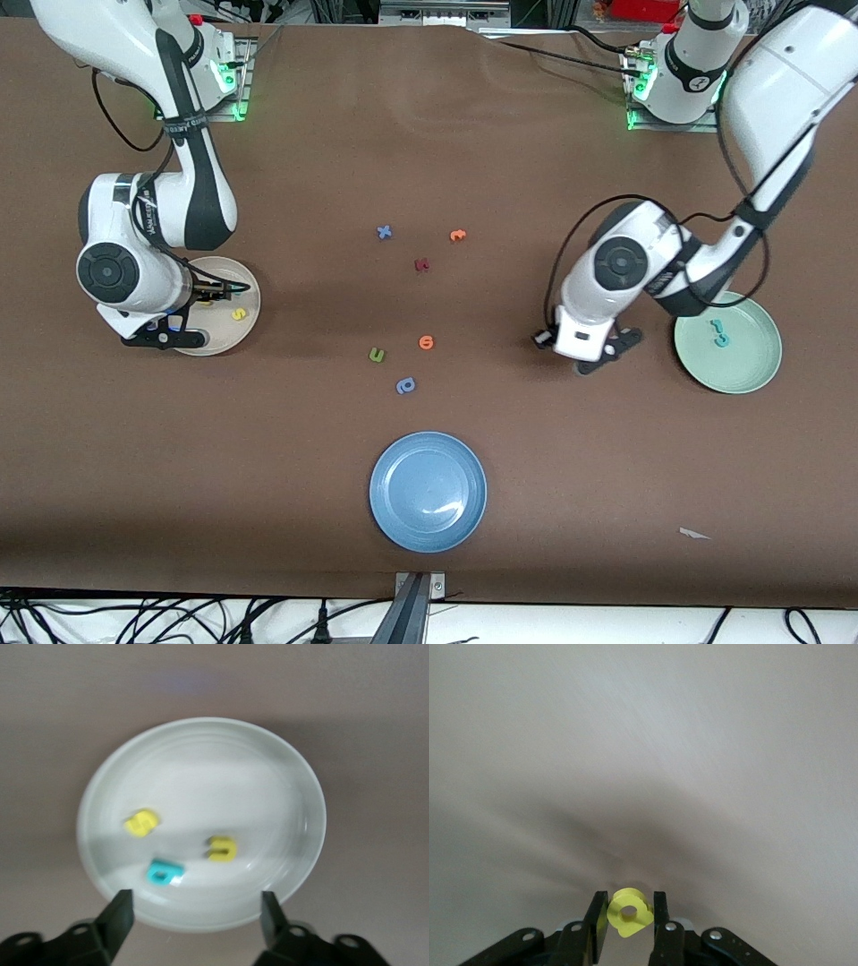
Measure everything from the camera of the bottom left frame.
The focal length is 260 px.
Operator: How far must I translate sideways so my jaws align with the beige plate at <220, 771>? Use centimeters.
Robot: Right: 1.5 cm.
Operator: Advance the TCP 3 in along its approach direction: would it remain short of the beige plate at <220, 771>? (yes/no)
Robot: No.
